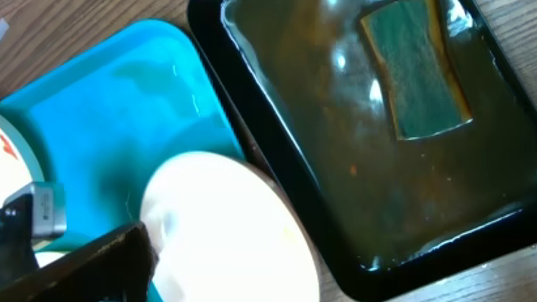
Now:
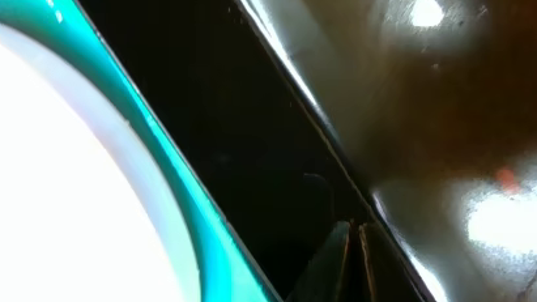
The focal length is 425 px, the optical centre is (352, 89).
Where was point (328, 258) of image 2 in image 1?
on the gripper
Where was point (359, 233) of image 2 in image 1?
on the gripper
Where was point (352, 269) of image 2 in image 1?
on the gripper
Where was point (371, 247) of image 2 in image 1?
on the gripper
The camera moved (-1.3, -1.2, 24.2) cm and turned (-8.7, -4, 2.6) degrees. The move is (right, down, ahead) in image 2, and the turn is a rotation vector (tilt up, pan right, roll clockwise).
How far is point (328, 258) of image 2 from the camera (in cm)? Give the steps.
Same point in image 1: it moves with the camera, so can't triangulate
Depth ≈ 7.4 cm
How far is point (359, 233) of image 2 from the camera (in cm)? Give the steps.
Same point in image 1: it moves with the camera, so can't triangulate
Depth ≈ 8.7 cm
